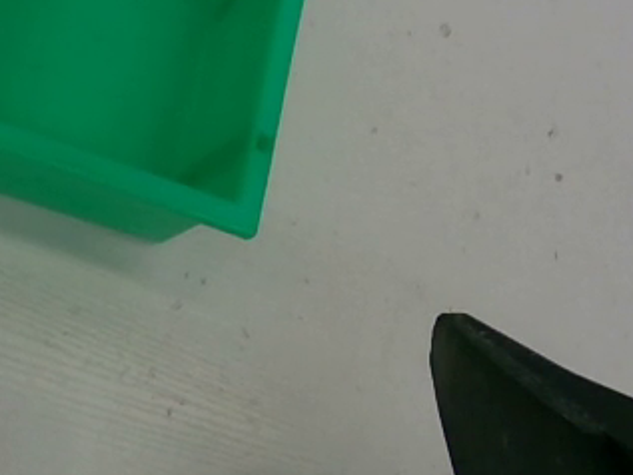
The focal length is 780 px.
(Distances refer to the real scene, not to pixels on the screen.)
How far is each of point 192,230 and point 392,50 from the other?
16.3 cm

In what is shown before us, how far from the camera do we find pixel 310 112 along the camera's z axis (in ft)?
1.283

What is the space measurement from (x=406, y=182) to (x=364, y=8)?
9.8cm

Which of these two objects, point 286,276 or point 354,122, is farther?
point 354,122

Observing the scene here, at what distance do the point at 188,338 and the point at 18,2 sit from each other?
16.7cm

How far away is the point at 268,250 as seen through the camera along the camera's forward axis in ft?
1.184

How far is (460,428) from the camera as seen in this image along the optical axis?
0.412 ft

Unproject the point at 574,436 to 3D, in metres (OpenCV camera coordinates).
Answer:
(0.028, 0.022, 0.088)

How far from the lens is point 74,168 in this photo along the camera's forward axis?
0.262 meters

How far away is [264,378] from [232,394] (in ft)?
0.057

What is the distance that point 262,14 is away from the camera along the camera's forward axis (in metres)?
0.320

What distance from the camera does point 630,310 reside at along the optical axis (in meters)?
0.493

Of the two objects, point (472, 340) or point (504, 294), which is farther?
point (504, 294)

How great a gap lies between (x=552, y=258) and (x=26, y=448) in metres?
0.311

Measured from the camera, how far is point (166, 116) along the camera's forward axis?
1.179 feet

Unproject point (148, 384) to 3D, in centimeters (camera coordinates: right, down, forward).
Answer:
(-7.0, 6.1, 31.7)

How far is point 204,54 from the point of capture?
1.210 ft

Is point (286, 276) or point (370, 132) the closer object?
point (286, 276)

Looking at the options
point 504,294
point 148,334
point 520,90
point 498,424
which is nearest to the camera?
point 498,424

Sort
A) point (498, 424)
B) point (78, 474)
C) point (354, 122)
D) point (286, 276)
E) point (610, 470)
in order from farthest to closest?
1. point (354, 122)
2. point (286, 276)
3. point (78, 474)
4. point (498, 424)
5. point (610, 470)

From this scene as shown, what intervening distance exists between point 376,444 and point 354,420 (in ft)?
0.054

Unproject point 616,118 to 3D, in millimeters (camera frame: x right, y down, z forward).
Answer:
(191, -76, 521)

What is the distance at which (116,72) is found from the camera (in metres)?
0.351
